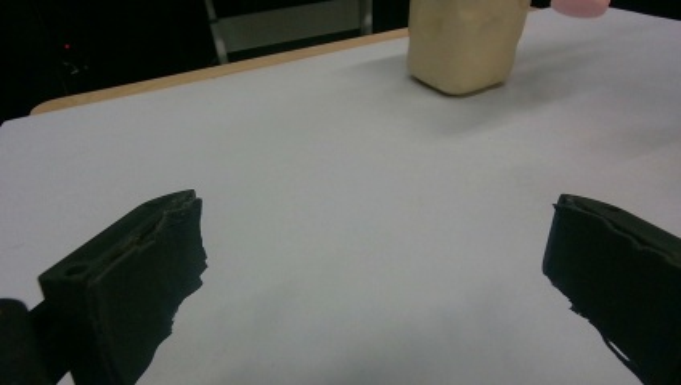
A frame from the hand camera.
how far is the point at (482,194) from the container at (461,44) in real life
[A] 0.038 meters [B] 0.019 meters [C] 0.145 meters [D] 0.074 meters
C
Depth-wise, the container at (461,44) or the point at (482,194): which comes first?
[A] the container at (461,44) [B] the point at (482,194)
B
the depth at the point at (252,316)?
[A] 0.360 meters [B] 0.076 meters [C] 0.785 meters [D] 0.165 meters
D
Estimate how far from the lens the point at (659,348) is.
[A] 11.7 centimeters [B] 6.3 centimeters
B
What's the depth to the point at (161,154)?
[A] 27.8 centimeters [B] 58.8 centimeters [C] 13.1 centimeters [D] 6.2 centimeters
A
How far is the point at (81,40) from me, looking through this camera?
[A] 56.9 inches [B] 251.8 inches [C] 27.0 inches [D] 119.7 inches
A
